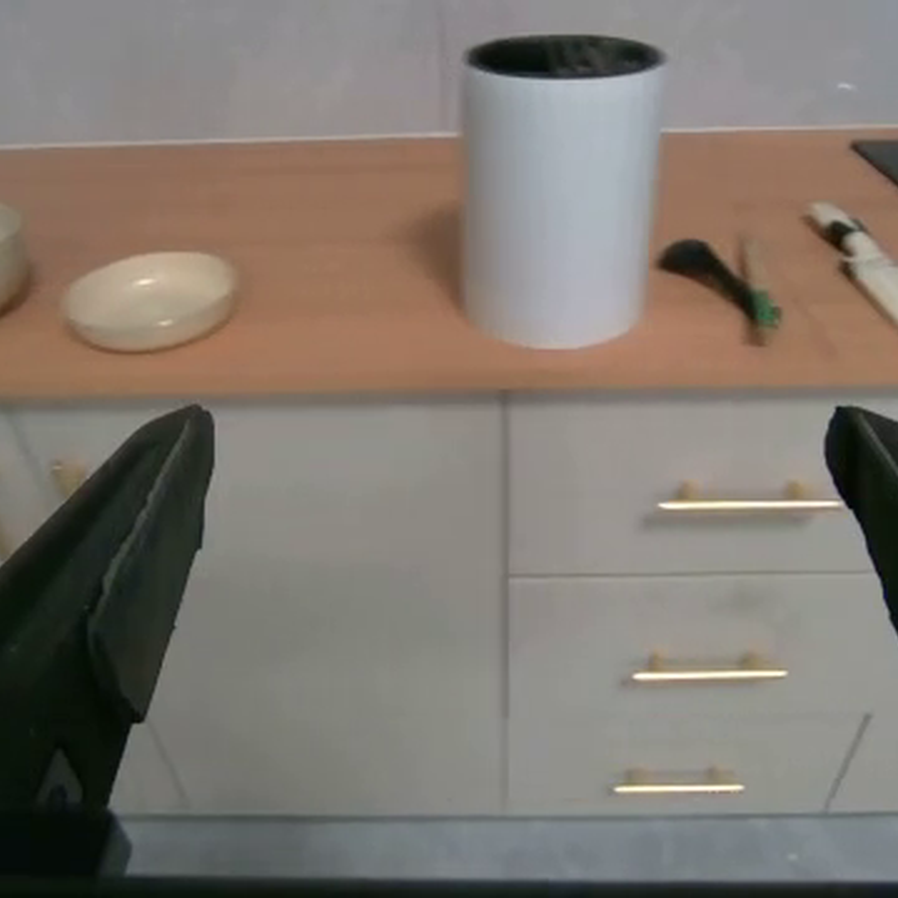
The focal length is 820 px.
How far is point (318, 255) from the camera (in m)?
0.758
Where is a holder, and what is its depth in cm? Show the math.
Pixel: (562, 190)
Opposite edges: (465, 192), (654, 192)
Apparent span = 654 - 465 = 189 px
Physical span ≈ 13.1 cm
Depth = focal length * physical span / apparent span = 820 * 13.1 / 189 = 56.8 cm
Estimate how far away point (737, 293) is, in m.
0.653
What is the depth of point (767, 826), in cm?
105.6
